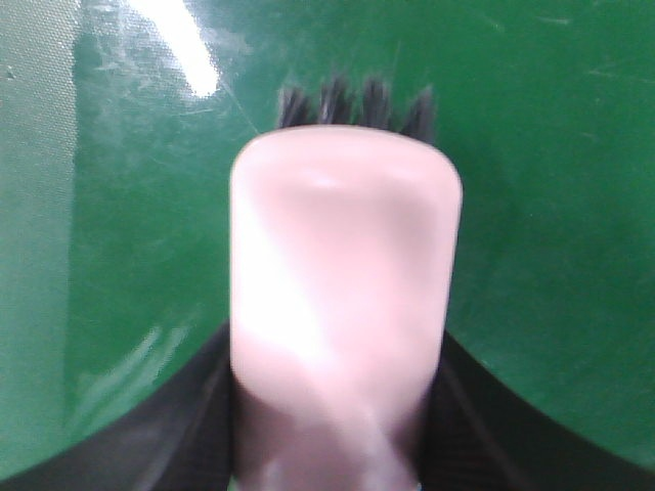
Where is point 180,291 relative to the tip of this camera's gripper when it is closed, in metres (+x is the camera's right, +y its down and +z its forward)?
(-0.063, -0.003, 0.097)

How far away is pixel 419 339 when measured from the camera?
0.321 ft

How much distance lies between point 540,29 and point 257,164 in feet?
0.470

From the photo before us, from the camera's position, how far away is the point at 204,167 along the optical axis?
201 millimetres

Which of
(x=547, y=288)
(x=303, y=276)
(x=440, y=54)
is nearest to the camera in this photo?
(x=303, y=276)

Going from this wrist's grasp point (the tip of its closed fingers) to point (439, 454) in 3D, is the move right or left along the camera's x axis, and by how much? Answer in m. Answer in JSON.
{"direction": "right", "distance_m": 0.022}

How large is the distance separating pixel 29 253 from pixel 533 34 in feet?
0.713

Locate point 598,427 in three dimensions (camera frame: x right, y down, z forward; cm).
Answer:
(12.3, 9.1, 23.3)

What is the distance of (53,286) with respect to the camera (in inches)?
8.60

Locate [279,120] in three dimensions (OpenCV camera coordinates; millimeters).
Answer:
(-14, -32, 148)

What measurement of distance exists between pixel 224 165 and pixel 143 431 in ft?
0.455

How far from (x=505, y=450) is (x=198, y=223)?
16.0 cm

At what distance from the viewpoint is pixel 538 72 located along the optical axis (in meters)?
0.188

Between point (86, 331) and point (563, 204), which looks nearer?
point (563, 204)

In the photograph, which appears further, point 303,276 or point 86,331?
point 86,331

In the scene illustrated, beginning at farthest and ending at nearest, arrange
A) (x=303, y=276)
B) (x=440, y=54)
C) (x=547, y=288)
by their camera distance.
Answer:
(x=547, y=288)
(x=440, y=54)
(x=303, y=276)

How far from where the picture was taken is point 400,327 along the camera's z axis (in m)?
0.095

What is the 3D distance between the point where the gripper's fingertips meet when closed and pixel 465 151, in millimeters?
111

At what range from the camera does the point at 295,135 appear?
9.2 centimetres

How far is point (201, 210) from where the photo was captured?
207 mm

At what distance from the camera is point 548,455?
6.9 cm

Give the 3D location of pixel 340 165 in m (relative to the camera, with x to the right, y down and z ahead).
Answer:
(0.002, -0.011, 0.087)

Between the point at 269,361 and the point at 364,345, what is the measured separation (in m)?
0.018

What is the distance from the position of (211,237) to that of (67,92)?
77mm

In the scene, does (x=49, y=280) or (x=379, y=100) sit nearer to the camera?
(x=379, y=100)

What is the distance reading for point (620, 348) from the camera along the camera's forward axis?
0.221 metres

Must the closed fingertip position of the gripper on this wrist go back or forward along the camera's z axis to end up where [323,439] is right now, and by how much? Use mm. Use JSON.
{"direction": "back", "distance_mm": 20}
